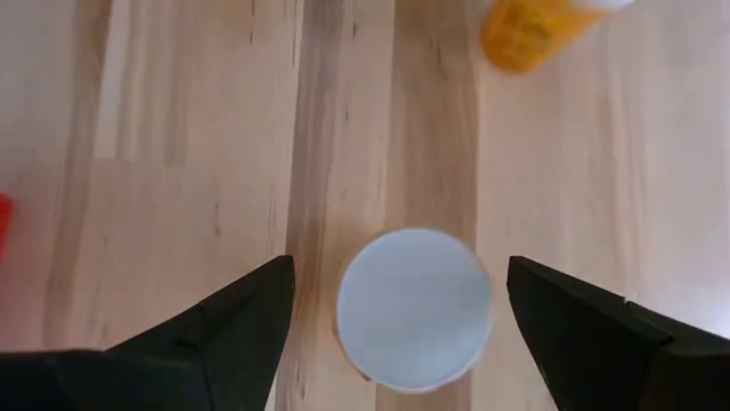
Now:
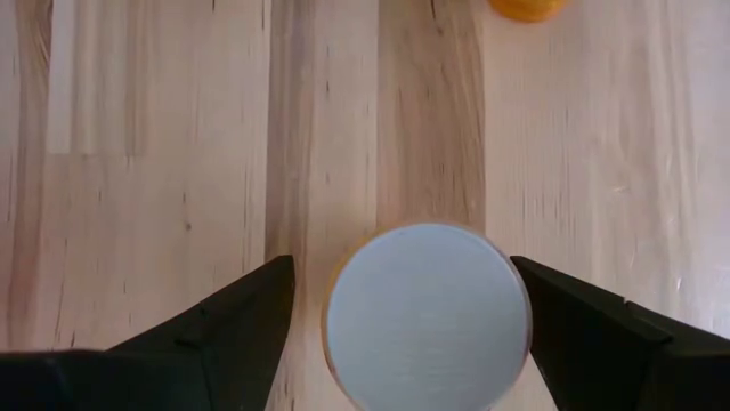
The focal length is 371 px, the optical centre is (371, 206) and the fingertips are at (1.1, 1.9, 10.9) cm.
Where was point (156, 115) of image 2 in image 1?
[195, 131]
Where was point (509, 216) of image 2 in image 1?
[495, 233]
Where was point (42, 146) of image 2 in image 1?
[90, 150]
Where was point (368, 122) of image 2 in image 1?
[381, 147]
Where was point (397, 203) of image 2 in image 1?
[402, 219]
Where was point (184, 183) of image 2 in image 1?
[216, 192]
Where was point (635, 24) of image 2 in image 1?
[601, 81]
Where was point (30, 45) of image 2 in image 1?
[84, 58]
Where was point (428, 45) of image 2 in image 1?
[434, 87]
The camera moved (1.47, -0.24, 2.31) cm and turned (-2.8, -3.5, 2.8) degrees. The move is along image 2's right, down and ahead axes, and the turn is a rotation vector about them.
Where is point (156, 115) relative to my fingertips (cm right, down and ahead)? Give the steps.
Match in image 1: (195, 131)
Lens distortion: small
With the camera's turn undone = (195, 131) rotated by (2.8, 3.5, -2.8) degrees = (217, 122)
Shift in x = 217 - 156 = 61 px
Pixels from centre = 217 - 371 = -154 px
Depth = (focal length · move right - pixels from centre · move ahead) / shift = (371 · 1.47 - (-154) · 2.31) / 61 = (545.37 - (-355.74)) / 61 = 901.11 / 61 = 14.8 cm
Right of the camera = (x - centre x) · depth / focal length = (156 - 371) · 14.8 / 371 = -8.6 cm
Down from the camera = (y - centre y) · depth / focal length = (115 - 206) · 14.8 / 371 = -3.6 cm
From the fingertips = (right, down, depth) - fingertips = (-8.6, -3.6, 14.8) - (1.1, 1.9, 10.9) = (-9.7, -5.5, 3.9) cm
Is that point where the fingertips would close? no
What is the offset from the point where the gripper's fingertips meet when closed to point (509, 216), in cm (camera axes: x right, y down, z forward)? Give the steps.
Match in image 1: (495, 233)
Lens distortion: small, but the parallax is too slight for a reliable depth
Estimated depth ≈ 15.0 cm
Right of the camera = (x - centre x) · depth / focal length = (509 - 371) · 15.0 / 371 = 5.6 cm
Down from the camera = (y - centre y) · depth / focal length = (216 - 206) · 15.0 / 371 = 0.4 cm
From the fingertips = (right, down, depth) - fingertips = (5.6, 0.4, 15.0) - (1.1, 1.9, 10.9) = (4.5, -1.5, 4.1) cm
Is that point where the fingertips would close? no
